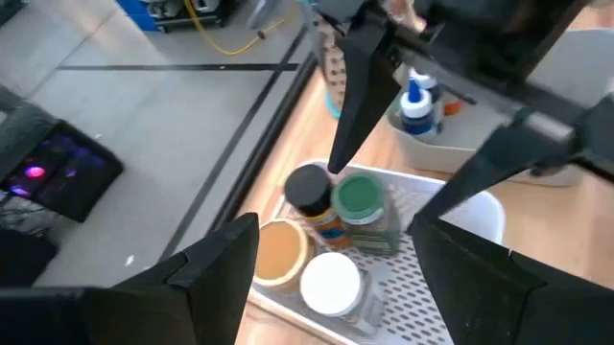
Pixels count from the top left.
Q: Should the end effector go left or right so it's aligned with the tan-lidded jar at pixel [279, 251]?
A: left
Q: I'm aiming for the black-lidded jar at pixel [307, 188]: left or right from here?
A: left
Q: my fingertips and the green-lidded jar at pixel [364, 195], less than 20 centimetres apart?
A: Yes.
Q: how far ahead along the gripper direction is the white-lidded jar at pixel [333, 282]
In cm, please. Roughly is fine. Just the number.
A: 9
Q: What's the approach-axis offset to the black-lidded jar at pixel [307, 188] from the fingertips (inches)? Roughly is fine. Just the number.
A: 6
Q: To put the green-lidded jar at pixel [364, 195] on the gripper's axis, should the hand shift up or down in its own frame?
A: down
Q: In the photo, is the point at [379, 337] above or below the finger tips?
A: Below.
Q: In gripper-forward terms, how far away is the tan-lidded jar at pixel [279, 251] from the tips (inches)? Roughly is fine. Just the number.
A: 5
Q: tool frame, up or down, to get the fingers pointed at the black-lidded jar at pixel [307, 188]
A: down
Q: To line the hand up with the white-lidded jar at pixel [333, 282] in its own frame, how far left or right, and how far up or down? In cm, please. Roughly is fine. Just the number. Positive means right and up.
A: (1, -10)
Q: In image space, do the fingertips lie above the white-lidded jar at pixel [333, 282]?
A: Yes.
